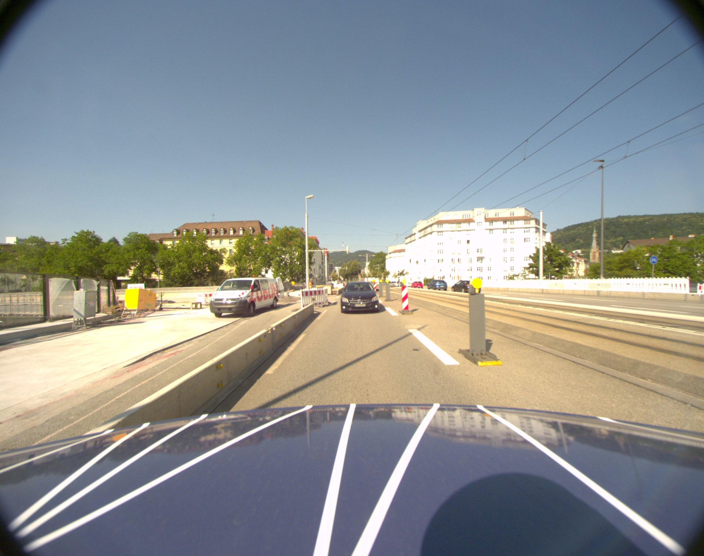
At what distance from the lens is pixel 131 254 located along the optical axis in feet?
210

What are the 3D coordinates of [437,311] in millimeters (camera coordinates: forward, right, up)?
(11348, 3888, -1414)

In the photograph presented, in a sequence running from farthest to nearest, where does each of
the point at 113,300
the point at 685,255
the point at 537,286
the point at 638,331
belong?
the point at 685,255 > the point at 537,286 > the point at 113,300 > the point at 638,331

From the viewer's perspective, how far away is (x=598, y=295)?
19.9 meters

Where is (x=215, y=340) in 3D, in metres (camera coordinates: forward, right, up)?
(7.38, -4.12, -1.78)

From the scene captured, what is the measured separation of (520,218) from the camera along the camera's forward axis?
73.7 meters

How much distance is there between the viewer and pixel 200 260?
62.1 m

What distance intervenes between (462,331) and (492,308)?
4917mm

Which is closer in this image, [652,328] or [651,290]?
[652,328]

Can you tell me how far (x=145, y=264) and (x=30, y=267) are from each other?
105 ft

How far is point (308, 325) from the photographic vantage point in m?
9.29

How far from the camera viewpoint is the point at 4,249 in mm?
73861

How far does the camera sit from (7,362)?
19.0 ft

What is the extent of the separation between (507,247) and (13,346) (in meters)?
88.8

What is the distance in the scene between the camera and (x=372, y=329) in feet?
26.6

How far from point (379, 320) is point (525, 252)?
8212 cm

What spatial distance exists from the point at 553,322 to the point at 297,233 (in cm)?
5960

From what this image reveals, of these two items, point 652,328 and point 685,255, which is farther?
point 685,255

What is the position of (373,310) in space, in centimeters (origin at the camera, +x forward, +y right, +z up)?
(1131, 92, -135)

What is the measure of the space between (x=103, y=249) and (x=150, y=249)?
12.2 metres

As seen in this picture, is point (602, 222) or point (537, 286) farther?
point (537, 286)

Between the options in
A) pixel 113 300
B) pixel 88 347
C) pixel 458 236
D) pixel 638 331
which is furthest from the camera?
pixel 458 236

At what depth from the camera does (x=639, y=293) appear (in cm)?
1699
